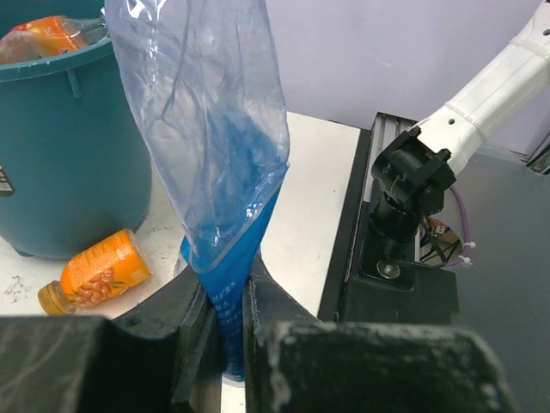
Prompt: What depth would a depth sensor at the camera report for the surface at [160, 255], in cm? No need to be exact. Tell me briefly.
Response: The camera is 48 cm from the surface at [160, 255].

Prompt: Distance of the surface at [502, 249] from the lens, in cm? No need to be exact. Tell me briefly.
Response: 56 cm from the camera.

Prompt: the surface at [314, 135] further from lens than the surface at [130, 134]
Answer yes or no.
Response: Yes

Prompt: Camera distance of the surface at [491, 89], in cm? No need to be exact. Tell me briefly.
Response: The depth is 42 cm.

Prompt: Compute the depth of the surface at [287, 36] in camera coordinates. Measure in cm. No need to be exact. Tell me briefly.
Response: 71 cm or so.

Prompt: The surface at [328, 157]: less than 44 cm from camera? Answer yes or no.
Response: No

